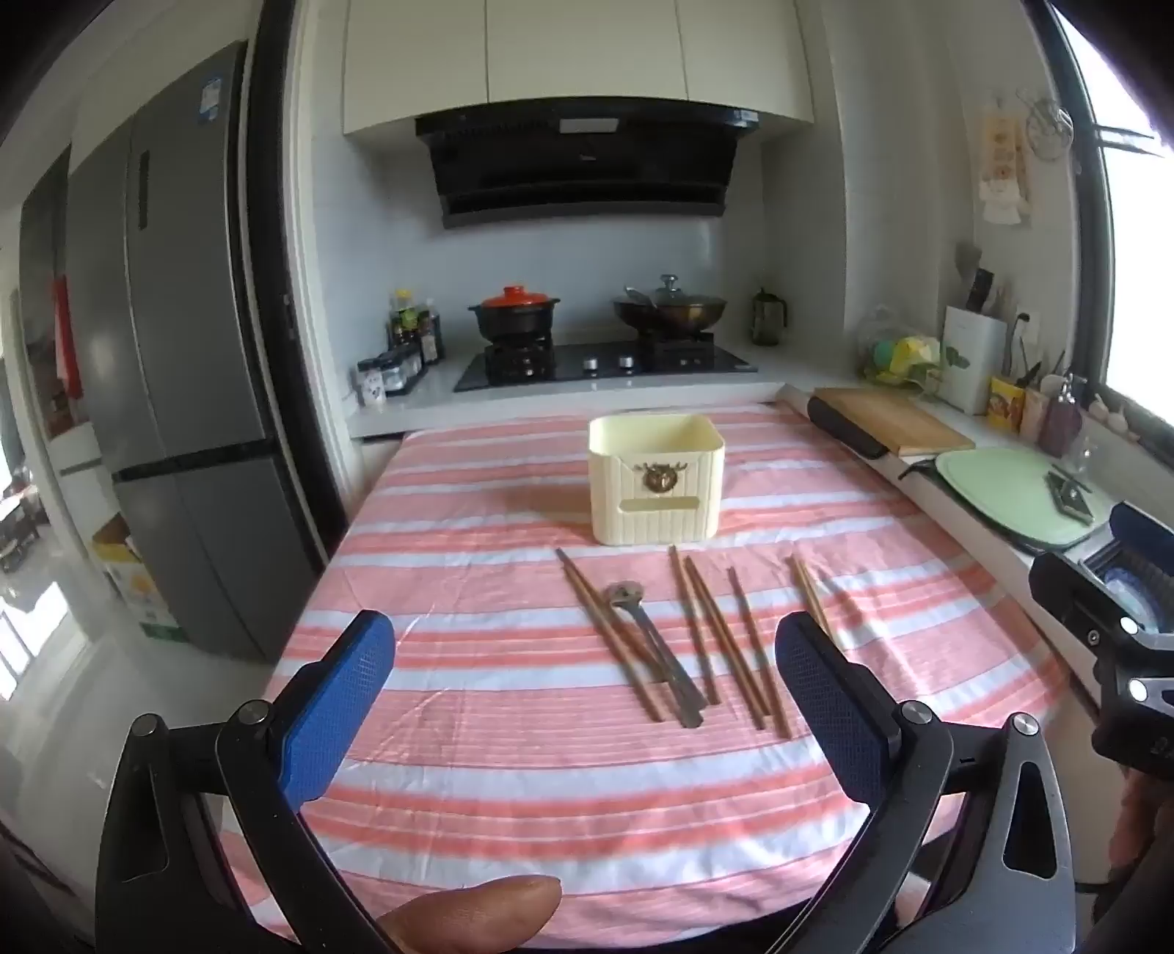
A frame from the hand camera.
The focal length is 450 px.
Would you say the cream utensil box @ <654, 468> or the pink-and-white striped cloth @ <507, 750> is farther from the camera? -> The cream utensil box, I'd say.
Can you estimate how far the pink-and-white striped cloth @ <507, 750> is from the cream utensil box @ <654, 468>? I need it in cm. -> 33.2 centimeters or so.
Estimate the cream utensil box @ <654, 468>'s real width, not how big it looks in the image. I need it in cm. -> Looks like 15.6 centimeters.
In this picture, how far from the camera is the red-lidded pot @ <511, 316>? I need it in cm. -> Close to 108.6 centimeters.
